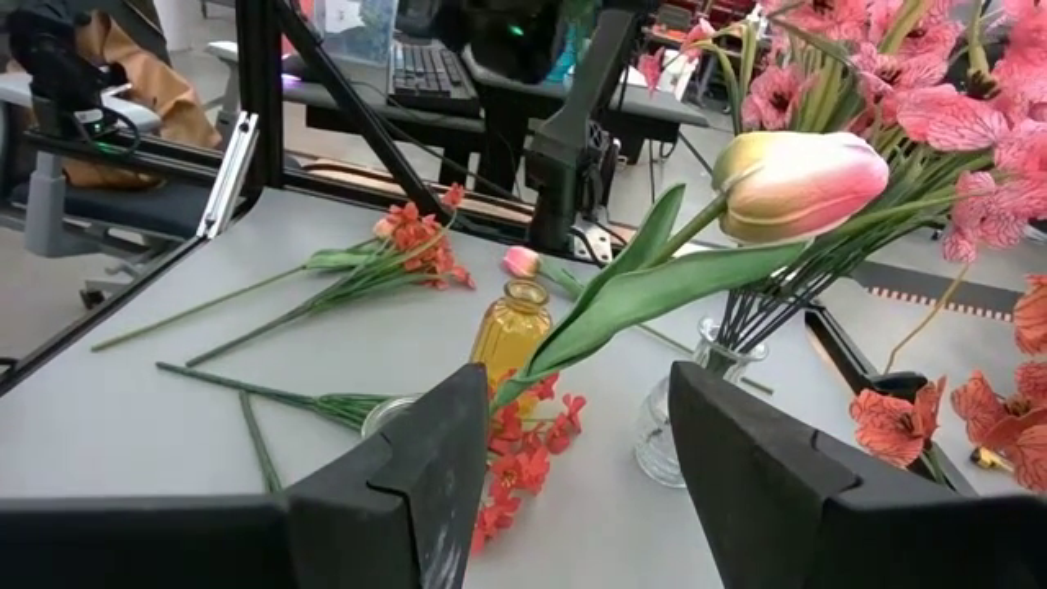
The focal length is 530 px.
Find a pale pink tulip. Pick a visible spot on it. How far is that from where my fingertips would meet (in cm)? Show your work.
Where the fingertips would meet: pixel (581, 387), depth: about 10.9 cm
Pale pink tulip: pixel (802, 184), depth: about 14.0 cm
Ahead = object depth - fingertip depth = 14.0 - 10.9 = 3.1 cm
Right of the fingertips: about 6.2 cm
Down from the fingertips: about -4.9 cm
Total distance = sqrt(ahead^2 + right^2 + down^2) = sqrt(3.1^2 + 6.2^2 + (-4.9)^2) = 8.5 cm
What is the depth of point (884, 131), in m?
0.207
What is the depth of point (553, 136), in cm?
60.3
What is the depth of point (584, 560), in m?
0.345
